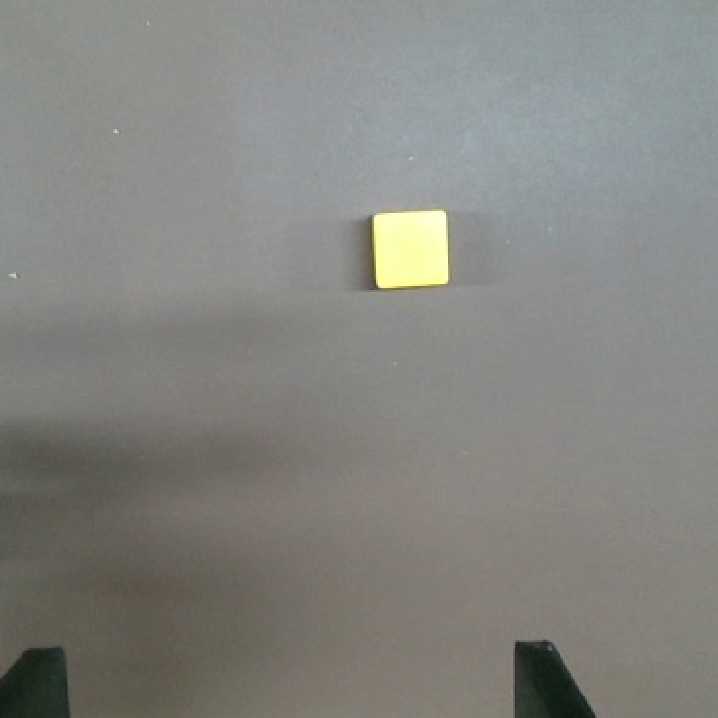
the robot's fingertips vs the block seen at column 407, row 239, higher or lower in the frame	lower
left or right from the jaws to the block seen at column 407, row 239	right
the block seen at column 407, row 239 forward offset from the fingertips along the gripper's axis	372 millimetres
